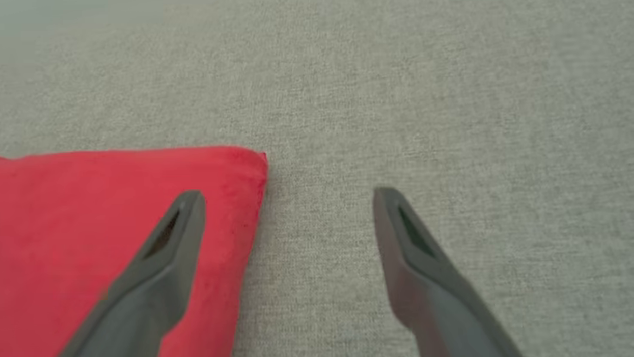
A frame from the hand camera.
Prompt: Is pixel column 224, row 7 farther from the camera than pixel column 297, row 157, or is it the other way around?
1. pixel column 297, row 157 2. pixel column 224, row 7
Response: 2. pixel column 224, row 7

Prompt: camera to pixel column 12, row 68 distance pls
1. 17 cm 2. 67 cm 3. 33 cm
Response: 3. 33 cm

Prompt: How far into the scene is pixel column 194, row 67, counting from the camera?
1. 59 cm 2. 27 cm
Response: 2. 27 cm

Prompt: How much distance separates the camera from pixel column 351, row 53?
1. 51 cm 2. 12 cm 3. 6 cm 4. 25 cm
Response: 4. 25 cm

